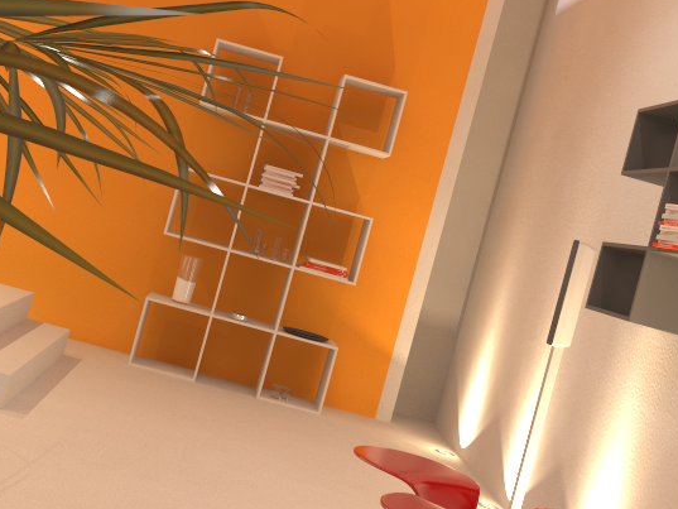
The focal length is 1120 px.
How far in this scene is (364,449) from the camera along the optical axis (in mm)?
3578

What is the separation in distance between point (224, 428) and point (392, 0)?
3.02 m

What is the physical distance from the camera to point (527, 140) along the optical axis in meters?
7.01

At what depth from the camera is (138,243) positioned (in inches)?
275

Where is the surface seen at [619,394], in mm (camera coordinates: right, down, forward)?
(1096, 547, 4443)

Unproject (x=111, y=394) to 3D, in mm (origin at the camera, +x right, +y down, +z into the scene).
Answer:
(-1140, 702, 5620)

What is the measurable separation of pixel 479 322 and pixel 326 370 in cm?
100

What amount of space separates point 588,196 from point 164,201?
275cm

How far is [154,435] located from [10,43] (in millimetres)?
3535

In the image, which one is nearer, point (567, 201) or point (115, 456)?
point (115, 456)

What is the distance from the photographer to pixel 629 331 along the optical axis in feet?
14.8

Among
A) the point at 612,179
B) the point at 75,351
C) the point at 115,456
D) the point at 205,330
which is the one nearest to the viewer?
the point at 115,456

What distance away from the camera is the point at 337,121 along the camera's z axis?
7048 mm

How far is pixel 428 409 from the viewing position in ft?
25.2

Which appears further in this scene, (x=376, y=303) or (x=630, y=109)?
(x=376, y=303)

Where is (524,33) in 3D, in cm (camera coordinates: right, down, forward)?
(127, -151, 763)

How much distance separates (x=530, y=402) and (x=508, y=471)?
0.37 metres

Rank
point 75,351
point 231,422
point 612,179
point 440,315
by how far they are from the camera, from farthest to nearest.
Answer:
point 440,315
point 75,351
point 231,422
point 612,179

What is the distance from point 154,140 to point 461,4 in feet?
6.97

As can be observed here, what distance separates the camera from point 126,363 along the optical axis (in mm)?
6660

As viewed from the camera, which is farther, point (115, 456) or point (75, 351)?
point (75, 351)

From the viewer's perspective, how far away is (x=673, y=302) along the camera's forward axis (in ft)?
12.6

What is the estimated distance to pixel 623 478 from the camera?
420 cm
